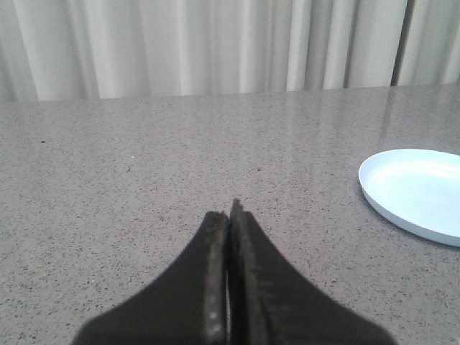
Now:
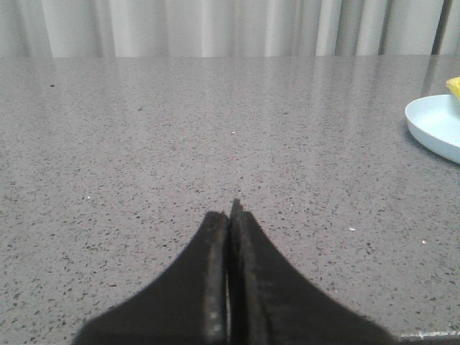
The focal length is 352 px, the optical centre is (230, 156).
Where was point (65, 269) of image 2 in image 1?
out of view
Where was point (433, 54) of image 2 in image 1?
[392, 84]
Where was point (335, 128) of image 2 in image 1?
[300, 184]
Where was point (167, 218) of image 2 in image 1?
hidden
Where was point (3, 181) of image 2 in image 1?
[17, 263]
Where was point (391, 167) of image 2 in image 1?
[344, 229]
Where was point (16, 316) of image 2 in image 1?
out of view
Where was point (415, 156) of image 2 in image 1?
[365, 215]
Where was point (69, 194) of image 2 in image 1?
[76, 275]
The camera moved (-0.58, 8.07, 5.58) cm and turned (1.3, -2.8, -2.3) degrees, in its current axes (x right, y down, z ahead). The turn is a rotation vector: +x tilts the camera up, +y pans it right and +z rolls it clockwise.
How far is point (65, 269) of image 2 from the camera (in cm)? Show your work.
Match in image 1: out of view, so can't triangulate
Depth by eye ≈ 20.2 cm
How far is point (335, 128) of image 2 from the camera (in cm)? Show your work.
Match in image 1: (300, 184)
Lens distortion: small
Corrected for the turn = (300, 184) rotated by (-1.3, 2.8, 2.3) degrees = (317, 196)
Shift in y = 196 - 128 = 68 px
Pixels from centre = 196 - 156 = 40 px
Depth = (focal length * move down - pixels from centre * move ahead) / shift = (352 * 8.07 - 40 * 5.58) / 68 = (2840.64 - 223.2) / 68 = 2617.44 / 68 = 38.5 cm
